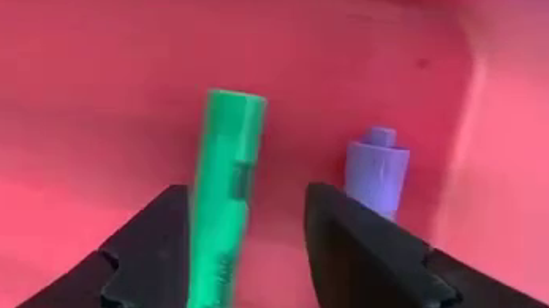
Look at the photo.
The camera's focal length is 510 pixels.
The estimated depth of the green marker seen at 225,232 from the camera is 0.156 metres.
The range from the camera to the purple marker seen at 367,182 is 0.157 metres.
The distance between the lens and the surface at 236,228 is 0.157 metres.
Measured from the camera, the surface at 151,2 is 0.162 metres away.
